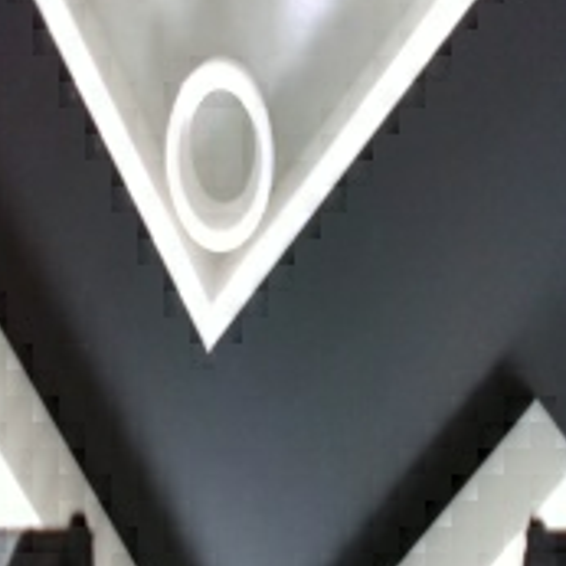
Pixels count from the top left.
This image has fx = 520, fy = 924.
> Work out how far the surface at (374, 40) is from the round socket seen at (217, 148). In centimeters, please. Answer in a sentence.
The Euclidean distance from the surface at (374, 40) to the round socket seen at (217, 148) measures 5.7 cm.
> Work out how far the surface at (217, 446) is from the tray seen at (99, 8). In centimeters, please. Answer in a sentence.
The Euclidean distance from the surface at (217, 446) to the tray seen at (99, 8) measures 9.8 cm.
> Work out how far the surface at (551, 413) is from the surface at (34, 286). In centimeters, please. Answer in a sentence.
The Euclidean distance from the surface at (551, 413) to the surface at (34, 286) measures 19.7 cm.
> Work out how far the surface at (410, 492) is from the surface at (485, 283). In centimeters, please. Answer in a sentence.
The Euclidean distance from the surface at (410, 492) to the surface at (485, 283) measures 5.5 cm.
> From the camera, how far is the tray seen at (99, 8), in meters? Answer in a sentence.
Seen from the camera, the tray seen at (99, 8) lies at a depth of 0.168 m.
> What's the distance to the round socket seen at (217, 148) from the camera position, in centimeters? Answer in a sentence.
In this image, the depth of the round socket seen at (217, 148) is roughly 17.9 cm.
